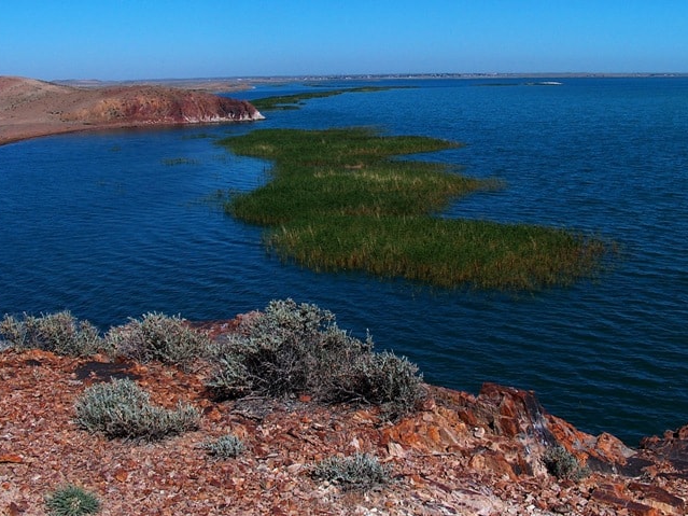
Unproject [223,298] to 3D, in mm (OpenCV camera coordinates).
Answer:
(-4188, 1420, 24010)

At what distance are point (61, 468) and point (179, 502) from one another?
1.86m

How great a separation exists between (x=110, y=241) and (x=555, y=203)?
2229 centimetres

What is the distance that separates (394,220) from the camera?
104 ft

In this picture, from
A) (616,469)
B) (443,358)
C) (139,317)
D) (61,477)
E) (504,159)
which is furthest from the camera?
(504,159)

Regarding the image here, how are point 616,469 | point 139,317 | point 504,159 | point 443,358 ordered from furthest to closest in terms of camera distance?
point 504,159 → point 139,317 → point 443,358 → point 616,469

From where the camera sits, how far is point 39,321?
15047mm

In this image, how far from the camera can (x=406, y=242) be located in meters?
27.9

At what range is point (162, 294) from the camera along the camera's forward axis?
2453cm

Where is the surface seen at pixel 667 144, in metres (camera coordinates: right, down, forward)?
(26.73, -9.36, 57.13)

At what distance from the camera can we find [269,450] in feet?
32.5

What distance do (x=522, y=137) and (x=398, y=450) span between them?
6108cm

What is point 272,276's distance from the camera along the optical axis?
26.3 m

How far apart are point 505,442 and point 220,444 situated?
176 inches

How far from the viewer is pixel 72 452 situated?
9.56 meters

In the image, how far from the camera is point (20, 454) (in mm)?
9424

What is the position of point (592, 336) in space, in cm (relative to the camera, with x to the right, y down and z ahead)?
(709, 224, 1967)

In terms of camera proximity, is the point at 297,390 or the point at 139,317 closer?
the point at 297,390

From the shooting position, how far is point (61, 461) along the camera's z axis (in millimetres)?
9314

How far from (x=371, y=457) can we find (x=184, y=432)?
2890 mm

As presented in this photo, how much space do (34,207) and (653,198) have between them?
3418cm

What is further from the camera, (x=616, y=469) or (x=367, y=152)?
(x=367, y=152)

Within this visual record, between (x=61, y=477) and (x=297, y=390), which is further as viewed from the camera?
(x=297, y=390)
